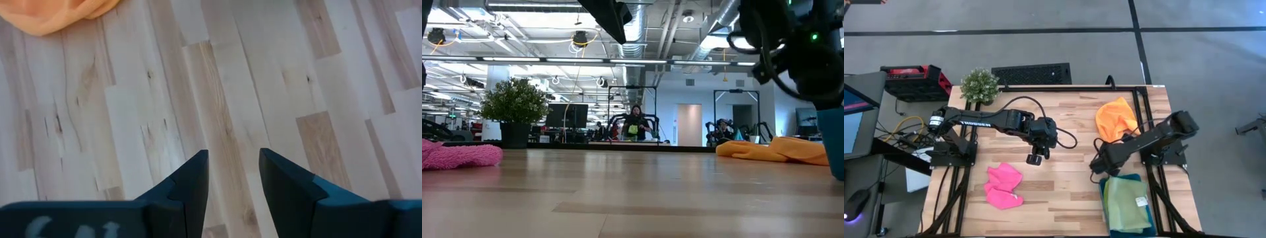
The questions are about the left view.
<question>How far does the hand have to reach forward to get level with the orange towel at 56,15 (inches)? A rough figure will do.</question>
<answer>10in</answer>
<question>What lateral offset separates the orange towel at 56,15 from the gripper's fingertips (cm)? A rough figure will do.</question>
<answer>Left: 24cm</answer>
